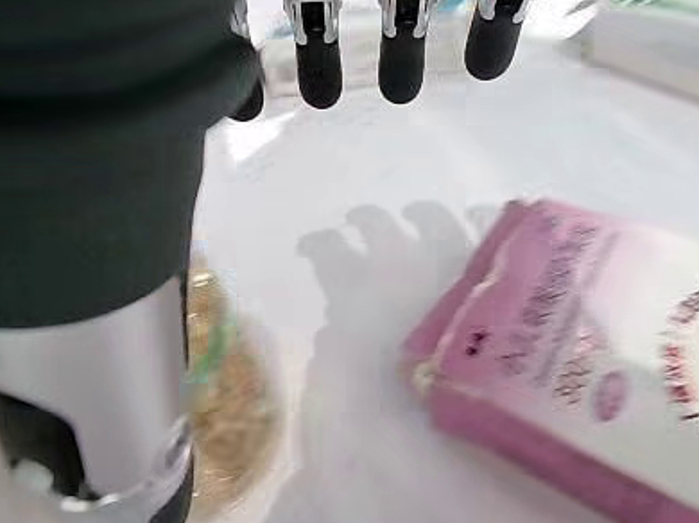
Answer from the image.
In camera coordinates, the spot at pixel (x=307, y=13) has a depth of thirteen centimetres.
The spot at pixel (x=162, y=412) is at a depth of seven centimetres.
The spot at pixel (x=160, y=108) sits five centimetres from the camera.
